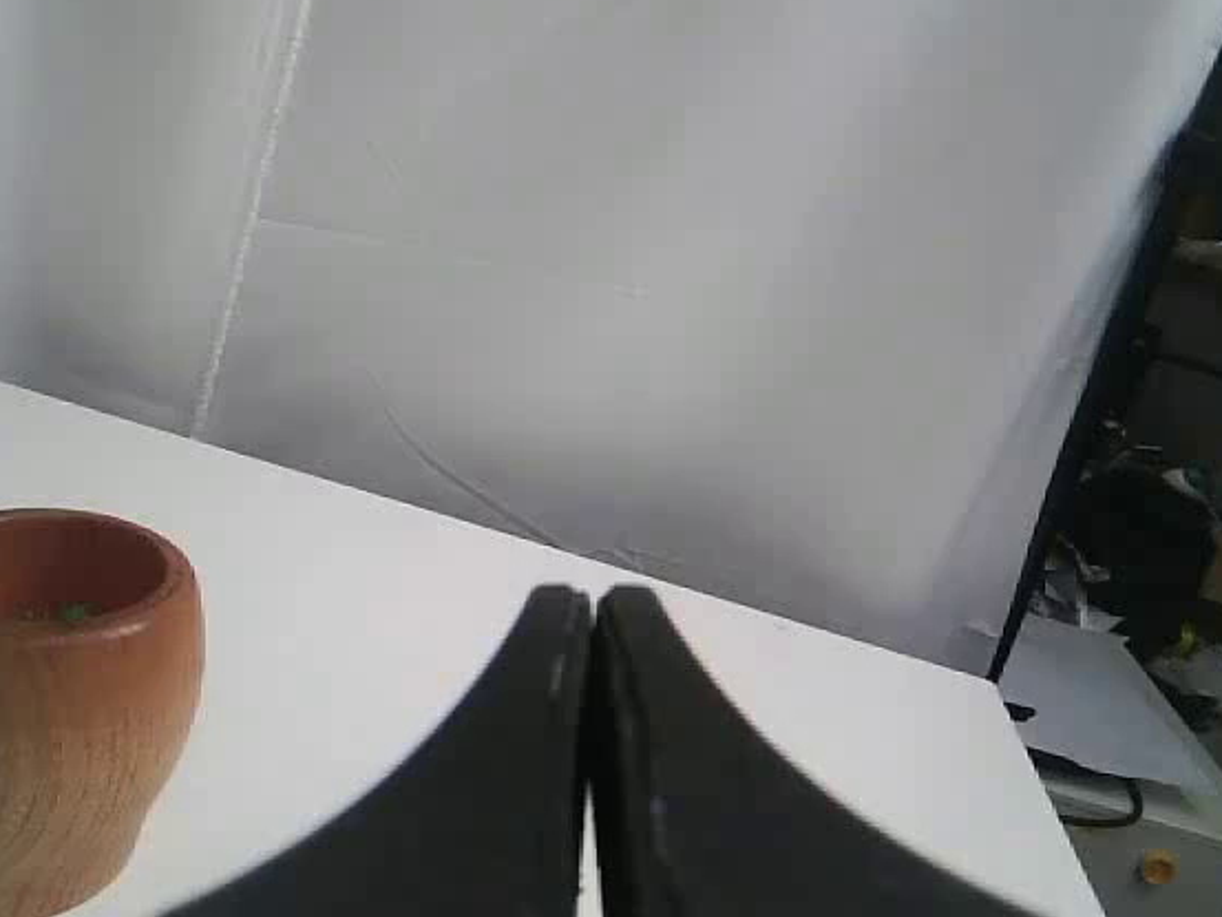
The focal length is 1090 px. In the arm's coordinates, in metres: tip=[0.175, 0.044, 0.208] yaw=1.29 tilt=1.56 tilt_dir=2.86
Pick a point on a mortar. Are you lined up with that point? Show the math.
Mortar: at (34, 703)
Going straight down, the gripper lands: below the image
Gap right in the image ~ -0.118 m
Gap up in the image ~ 0.164 m
Image right, in the arm's axes = (cos(yaw), sin(yaw)) = (cos(1.29), sin(1.29)) = (0.277, 0.961)
Image up, in the arm's axes = (-sin(yaw), cos(yaw)) = (-0.961, 0.277)
Move = gap right * image right + gap up * image up = -0.118 * (0.277, 0.961) + 0.164 * (-0.961, 0.277) = (-0.190, -0.068) m
Goal = tip + move = (0.175, 0.044) + (-0.190, -0.068) = (-0.015, -0.024) m
Length of the move = sqrt((-0.190)**2 + (-0.068)**2) = 0.202 m
Lined up (within 0.02 m)? 0.202 >= 0.02, so no
